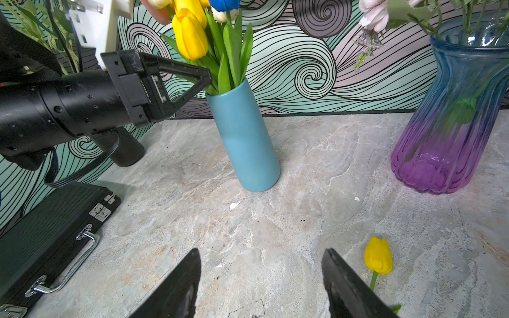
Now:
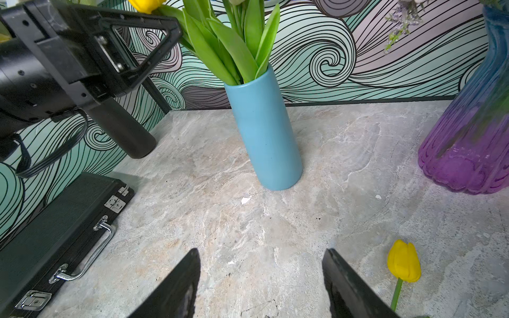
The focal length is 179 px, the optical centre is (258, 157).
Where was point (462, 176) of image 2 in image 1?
[426, 178]
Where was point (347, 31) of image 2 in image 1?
[327, 50]
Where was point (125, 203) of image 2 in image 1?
[110, 212]
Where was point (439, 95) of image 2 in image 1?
[409, 108]
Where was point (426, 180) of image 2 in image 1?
[398, 183]
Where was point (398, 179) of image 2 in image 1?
[374, 182]
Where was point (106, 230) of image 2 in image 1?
[89, 239]
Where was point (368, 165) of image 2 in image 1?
[348, 170]
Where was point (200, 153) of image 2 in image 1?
[189, 161]
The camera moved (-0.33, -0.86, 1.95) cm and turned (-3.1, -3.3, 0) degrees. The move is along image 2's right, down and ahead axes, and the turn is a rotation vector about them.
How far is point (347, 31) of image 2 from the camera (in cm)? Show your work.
Same point in image 1: (327, 50)
Lens distortion: small, but non-square pixels can throw off triangulation
Depth by eye ~ 41.2 cm
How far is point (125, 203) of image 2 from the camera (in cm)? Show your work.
Same point in image 1: (110, 212)
Lens distortion: small
With the camera's turn undone = (110, 212) rotated by (3.1, 3.3, 0) degrees = (129, 199)
Shift in x = 129 - 125 = 4 px, too small to triangulate
Depth by eye ~ 48.3 cm
